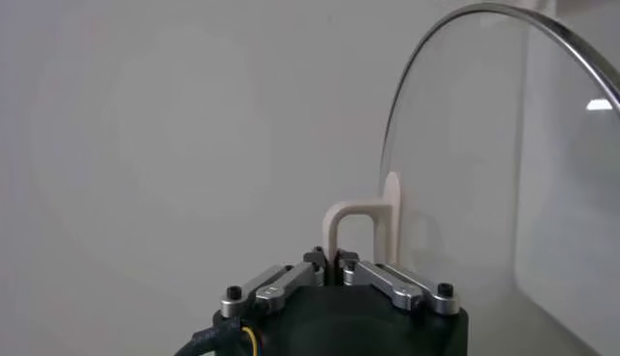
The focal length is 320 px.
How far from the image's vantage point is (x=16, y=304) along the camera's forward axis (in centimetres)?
59.0

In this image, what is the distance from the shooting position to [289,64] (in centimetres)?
53.6

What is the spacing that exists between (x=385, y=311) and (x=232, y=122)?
467 mm

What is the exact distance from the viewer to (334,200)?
56.7cm

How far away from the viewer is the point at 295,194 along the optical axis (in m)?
0.57

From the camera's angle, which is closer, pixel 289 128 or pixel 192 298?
pixel 289 128

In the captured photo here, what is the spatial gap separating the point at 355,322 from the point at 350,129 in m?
0.44

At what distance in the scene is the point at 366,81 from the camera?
0.54m

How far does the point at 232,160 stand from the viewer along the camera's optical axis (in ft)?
1.84

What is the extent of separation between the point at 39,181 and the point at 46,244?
0.380 ft

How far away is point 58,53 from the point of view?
0.54 meters

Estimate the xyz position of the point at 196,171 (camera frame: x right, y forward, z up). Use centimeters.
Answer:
(-20.7, 56.3, 1.7)

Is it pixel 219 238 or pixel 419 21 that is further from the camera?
pixel 219 238

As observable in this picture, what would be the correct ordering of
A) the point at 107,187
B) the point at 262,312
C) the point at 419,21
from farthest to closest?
the point at 107,187
the point at 419,21
the point at 262,312

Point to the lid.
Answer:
(504, 164)

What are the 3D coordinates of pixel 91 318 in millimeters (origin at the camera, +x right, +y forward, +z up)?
(-421, 598, -261)

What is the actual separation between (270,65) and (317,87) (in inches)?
3.42

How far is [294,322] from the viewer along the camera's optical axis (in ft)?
0.45
